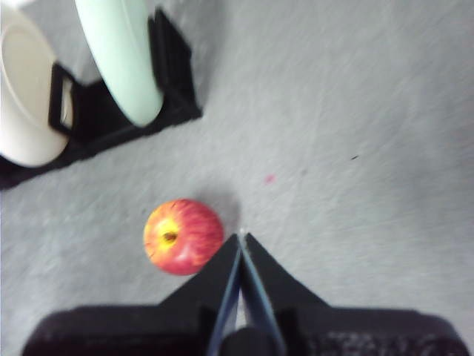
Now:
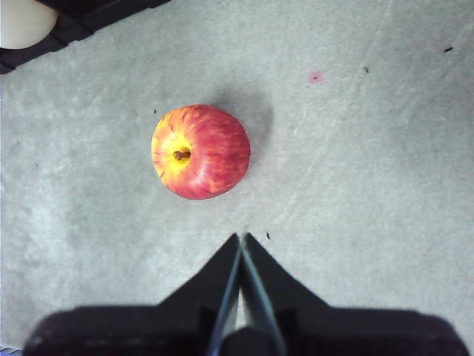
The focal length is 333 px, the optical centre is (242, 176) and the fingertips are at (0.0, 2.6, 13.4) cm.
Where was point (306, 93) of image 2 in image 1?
[264, 190]
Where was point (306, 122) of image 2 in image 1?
[266, 211]
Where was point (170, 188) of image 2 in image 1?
[159, 265]
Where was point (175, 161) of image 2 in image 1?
[164, 241]
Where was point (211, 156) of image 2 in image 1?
[194, 234]
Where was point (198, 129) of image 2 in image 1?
[184, 214]
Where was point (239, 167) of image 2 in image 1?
[215, 245]
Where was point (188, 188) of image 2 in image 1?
[175, 263]
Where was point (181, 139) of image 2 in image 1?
[171, 223]
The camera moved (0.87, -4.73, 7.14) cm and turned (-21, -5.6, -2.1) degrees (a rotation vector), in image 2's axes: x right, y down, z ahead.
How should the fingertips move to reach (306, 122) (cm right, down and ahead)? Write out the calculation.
Match in image 1: (266, 211)
Lens distortion: small
Without the rotation = (266, 211) rotated by (21, 5.6, 2.1) degrees = (302, 88)
Shift in y = 88 - 122 = -34 px
Pixels from centre = 88 - 176 = -88 px
Depth = (focal length * move down - pixels from centre * move ahead) / shift = (333 * (-4.73) - (-88) * 7.14) / (-34) = (-1575.09 - (-628.32)) / (-34) = -946.77 / (-34) = 27.8 cm
Right of the camera = (x - centre x) * depth / focal length = (306 - 242) * 27.8 / 333 = 5.3 cm
Down from the camera = (y - centre y) * depth / focal length = (122 - 176) * 27.8 / 333 = -4.5 cm
Offset = (right, down, depth) - fingertips = (5.3, -4.5, 27.8) - (0.0, 2.6, 13.4) = (5.3, -7.1, 14.4) cm
Between the fingers? no
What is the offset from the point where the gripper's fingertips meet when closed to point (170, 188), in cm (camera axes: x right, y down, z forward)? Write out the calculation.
Match in image 1: (159, 265)
Lens distortion: small
Without the rotation = (159, 265) rotated by (21, 5.6, 2.1) degrees = (194, 138)
Shift in y = 138 - 188 = -50 px
Pixels from centre = 138 - 176 = -38 px
Depth = (focal length * move down - pixels from centre * move ahead) / shift = (333 * (-4.73) - (-38) * 7.14) / (-50) = (-1575.09 - (-271.32)) / (-50) = -1303.77 / (-50) = 26.1 cm
Right of the camera = (x - centre x) * depth / focal length = (170 - 242) * 26.1 / 333 = -5.6 cm
Down from the camera = (y - centre y) * depth / focal length = (188 - 176) * 26.1 / 333 = 0.9 cm
Offset = (right, down, depth) - fingertips = (-5.6, 0.9, 26.1) - (0.0, 2.6, 13.4) = (-5.6, -1.7, 12.7) cm
Between the fingers? no
